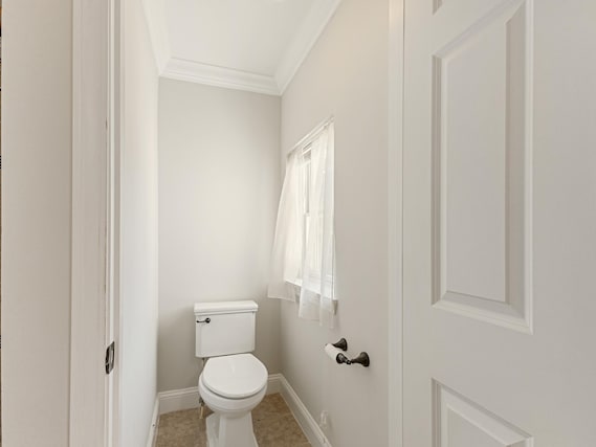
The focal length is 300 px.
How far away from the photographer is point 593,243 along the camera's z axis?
0.43 metres

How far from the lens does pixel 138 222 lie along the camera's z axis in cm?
141

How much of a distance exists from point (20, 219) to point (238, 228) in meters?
1.79

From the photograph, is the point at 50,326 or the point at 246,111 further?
the point at 246,111

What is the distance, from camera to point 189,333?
2244 mm

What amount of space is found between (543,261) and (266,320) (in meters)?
2.19

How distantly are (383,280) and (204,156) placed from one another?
1.74 meters

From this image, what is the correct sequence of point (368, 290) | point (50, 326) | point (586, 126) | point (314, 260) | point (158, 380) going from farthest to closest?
point (158, 380)
point (314, 260)
point (368, 290)
point (50, 326)
point (586, 126)

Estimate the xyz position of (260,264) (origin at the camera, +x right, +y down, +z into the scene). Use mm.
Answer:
(-308, 333, 2447)

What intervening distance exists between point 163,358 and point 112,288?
178cm

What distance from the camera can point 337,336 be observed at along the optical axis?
150 centimetres

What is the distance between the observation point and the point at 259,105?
2477 millimetres

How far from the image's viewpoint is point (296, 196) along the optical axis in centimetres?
215

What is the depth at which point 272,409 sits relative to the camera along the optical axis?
216cm

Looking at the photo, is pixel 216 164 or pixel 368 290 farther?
pixel 216 164

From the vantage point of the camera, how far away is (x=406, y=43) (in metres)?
0.81

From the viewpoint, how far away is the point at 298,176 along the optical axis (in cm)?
214

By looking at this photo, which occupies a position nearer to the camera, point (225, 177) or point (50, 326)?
point (50, 326)

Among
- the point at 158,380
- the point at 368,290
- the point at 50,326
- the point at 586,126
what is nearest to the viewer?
the point at 586,126

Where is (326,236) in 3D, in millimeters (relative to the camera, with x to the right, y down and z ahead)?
(148, 66, 1583)

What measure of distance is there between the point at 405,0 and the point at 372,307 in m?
1.01

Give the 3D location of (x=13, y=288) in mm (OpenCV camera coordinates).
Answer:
(-582, 133, 608)

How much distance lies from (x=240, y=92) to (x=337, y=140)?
4.27 feet
